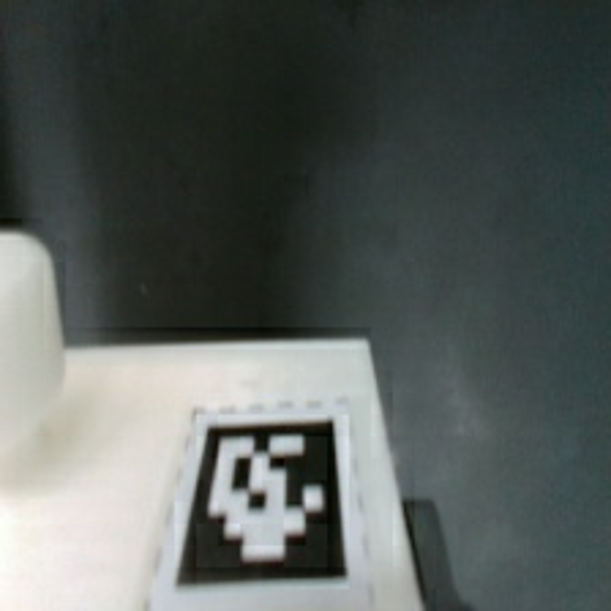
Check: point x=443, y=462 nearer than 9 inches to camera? Yes
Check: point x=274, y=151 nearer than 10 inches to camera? Yes
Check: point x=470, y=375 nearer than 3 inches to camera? No
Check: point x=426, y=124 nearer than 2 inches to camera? No
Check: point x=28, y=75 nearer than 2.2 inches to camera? No
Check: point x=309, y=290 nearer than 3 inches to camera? No
